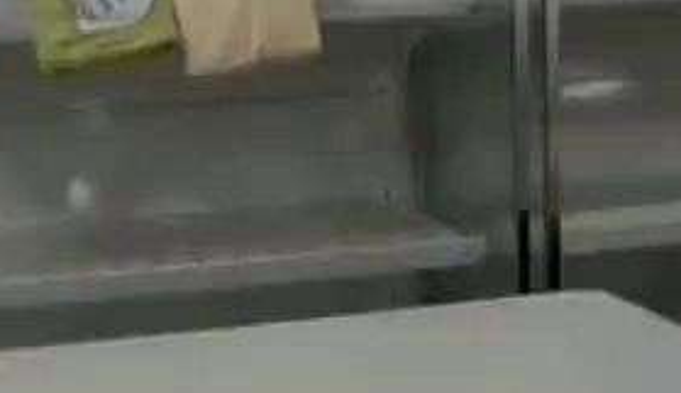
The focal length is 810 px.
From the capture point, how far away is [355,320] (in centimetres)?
62.6

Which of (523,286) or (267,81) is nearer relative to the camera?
(523,286)

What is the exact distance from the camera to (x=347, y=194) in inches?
60.85

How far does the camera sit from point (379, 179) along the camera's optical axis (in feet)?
5.086

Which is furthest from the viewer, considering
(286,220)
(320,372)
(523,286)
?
(286,220)

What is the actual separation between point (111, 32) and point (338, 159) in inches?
22.21

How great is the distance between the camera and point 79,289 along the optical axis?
1102 mm

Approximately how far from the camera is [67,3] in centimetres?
107.8

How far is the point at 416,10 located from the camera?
1.189m

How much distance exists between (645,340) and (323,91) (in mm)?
1038

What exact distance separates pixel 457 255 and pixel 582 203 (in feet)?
1.588

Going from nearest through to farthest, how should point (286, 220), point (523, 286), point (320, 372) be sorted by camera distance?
point (320, 372), point (523, 286), point (286, 220)

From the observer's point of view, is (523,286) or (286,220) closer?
(523,286)

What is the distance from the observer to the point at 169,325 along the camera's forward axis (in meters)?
1.487

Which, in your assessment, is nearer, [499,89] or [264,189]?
[499,89]

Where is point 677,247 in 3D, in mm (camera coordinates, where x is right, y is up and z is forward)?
(642, -100, 1574)

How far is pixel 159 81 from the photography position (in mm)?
1462

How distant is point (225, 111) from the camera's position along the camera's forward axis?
149.0 centimetres

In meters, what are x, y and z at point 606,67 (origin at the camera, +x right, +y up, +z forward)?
(0.499, 0.240, 1.576)

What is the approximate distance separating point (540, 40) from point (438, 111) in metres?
0.439

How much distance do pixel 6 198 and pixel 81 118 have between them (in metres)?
0.202

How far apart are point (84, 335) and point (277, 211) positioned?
42.7 cm

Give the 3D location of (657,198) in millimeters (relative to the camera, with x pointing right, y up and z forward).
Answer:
(562, -7, 1470)
